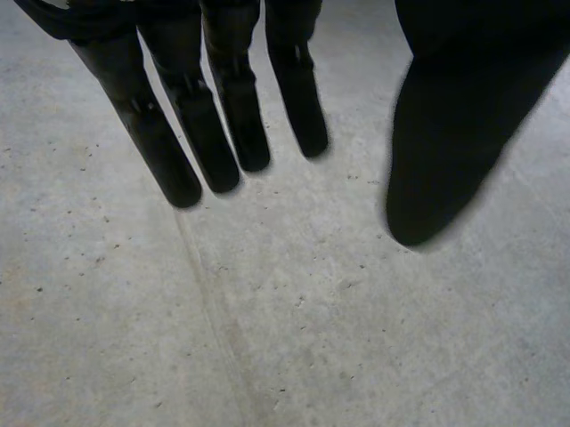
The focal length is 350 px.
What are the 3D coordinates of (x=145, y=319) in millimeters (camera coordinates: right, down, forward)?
(-263, 194, 653)

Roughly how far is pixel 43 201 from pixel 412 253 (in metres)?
0.863

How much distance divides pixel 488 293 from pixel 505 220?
27.8cm

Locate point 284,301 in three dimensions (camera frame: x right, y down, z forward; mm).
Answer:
(-3, 182, 750)

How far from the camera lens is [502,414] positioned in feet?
2.489

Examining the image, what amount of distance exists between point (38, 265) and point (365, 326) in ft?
2.201

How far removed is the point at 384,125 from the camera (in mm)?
1134

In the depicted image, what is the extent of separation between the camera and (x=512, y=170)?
1.188 metres

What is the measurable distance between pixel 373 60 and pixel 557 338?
1.059 m

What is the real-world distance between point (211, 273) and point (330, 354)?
0.300m

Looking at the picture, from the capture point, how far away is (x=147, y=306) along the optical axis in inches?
26.31

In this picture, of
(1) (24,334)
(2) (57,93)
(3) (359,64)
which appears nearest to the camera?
(1) (24,334)

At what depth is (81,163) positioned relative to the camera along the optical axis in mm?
777

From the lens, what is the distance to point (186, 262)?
733 millimetres

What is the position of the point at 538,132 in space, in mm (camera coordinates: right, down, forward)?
(972, -325, 1332)

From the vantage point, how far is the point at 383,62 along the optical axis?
1.308 m

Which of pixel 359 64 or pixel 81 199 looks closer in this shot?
pixel 81 199

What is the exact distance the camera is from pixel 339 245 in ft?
2.820

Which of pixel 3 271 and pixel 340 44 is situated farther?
pixel 340 44

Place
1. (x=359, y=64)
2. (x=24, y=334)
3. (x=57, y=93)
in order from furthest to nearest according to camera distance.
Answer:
(x=359, y=64)
(x=57, y=93)
(x=24, y=334)

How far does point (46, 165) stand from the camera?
75.2cm

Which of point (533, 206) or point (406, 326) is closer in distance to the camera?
point (406, 326)

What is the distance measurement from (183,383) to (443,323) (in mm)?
601
